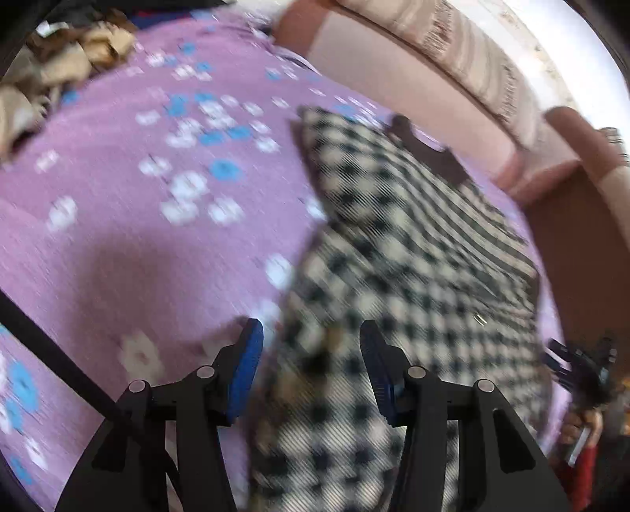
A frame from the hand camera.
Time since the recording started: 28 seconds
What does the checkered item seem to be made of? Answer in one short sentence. It seems to be made of woven fabric.
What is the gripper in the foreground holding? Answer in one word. Nothing
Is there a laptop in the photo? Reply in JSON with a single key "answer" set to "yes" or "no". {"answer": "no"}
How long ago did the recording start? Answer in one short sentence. The recording started 28 seconds ago.
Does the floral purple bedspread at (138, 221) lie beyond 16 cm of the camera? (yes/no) no
